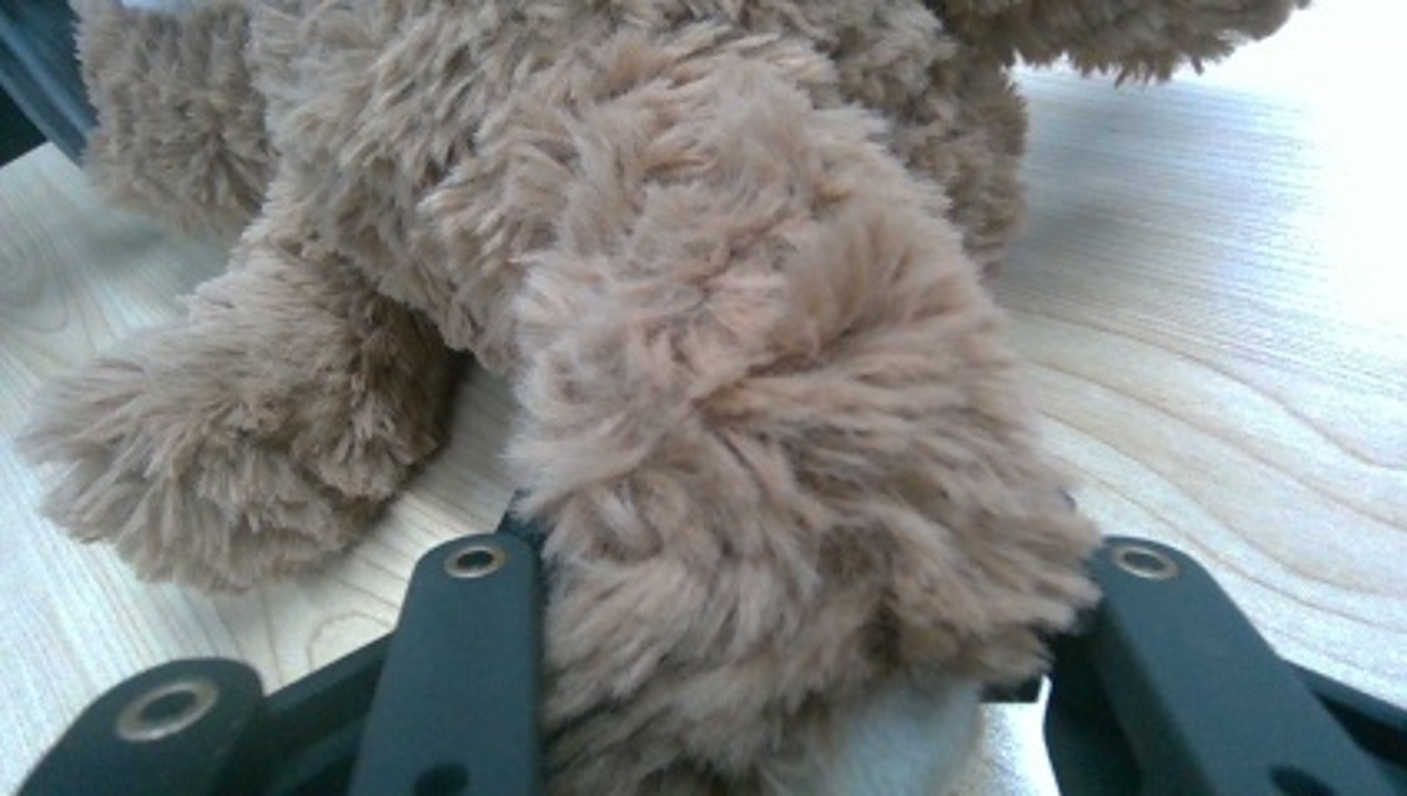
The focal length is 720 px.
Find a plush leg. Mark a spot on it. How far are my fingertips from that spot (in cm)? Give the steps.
Where the fingertips would meet: at (759, 439), depth ≈ 11.2 cm
Plush leg: at (237, 436), depth ≈ 12.6 cm
Ahead = object depth − fingertip depth = 12.6 − 11.2 = 1.4 cm
Right of the fingertips ≈ -9.0 cm
Down from the fingertips ≈ 0.0 cm
Straight-line distance = √(ahead² + right² + down²) = √(1.4² + (-9.0)² + 0.0²) = 9.1 cm
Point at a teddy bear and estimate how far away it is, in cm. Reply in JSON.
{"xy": [648, 203], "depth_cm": 7.8}
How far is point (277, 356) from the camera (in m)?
0.135
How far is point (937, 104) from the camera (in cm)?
10.6
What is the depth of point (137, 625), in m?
0.159
